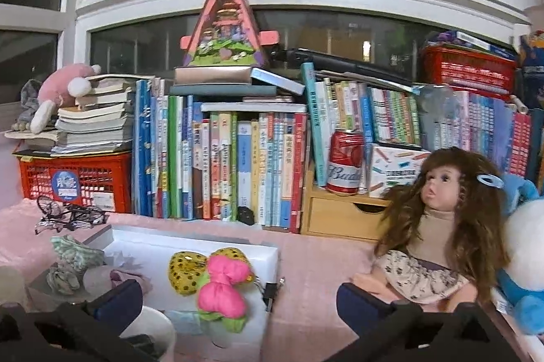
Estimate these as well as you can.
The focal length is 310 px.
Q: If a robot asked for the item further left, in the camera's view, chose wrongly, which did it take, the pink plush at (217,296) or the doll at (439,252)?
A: The doll
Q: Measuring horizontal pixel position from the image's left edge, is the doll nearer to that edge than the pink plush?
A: No
